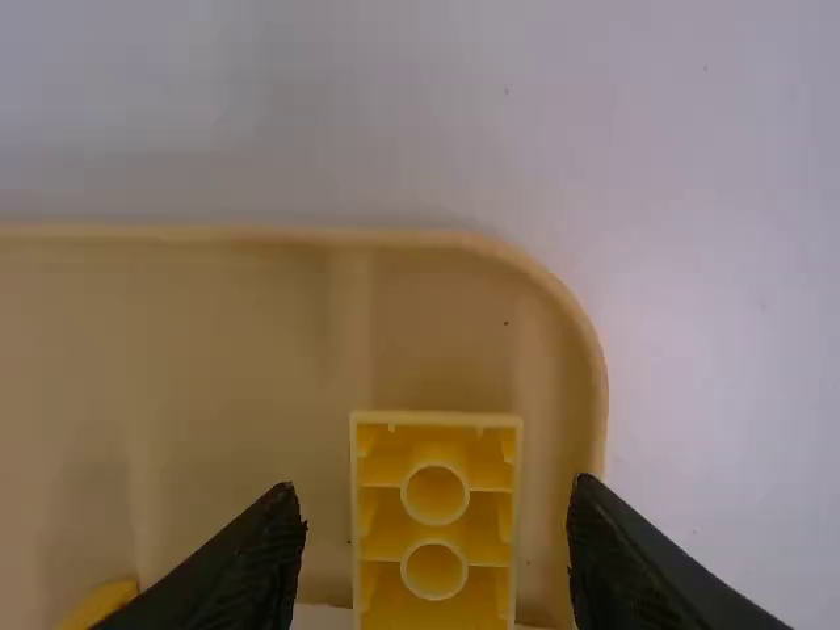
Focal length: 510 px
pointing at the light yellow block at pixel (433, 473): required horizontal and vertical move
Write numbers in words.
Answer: Left: zero millimetres, up: four millimetres.
